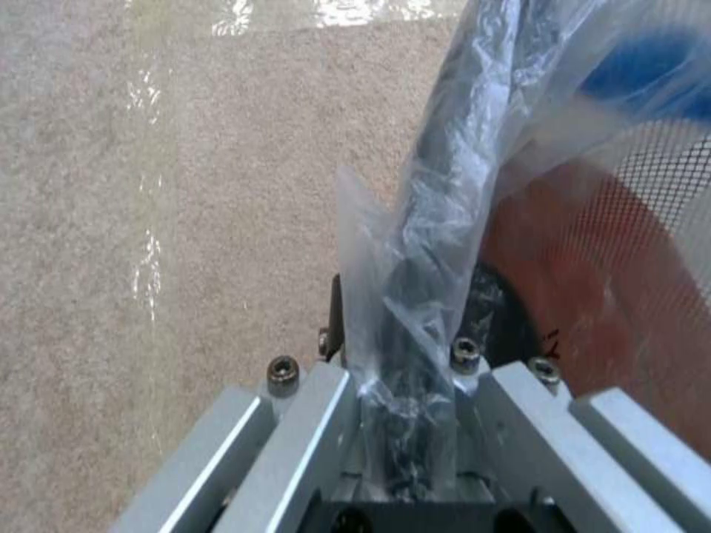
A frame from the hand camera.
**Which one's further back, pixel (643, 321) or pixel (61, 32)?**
Pixel (61, 32) sits farther back.

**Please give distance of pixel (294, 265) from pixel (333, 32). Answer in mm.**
Roughly 188 mm in a straight line.

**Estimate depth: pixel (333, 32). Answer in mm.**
374 mm, roughly.

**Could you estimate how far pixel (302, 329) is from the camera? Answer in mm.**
326 mm.

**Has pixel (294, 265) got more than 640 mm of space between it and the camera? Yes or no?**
no

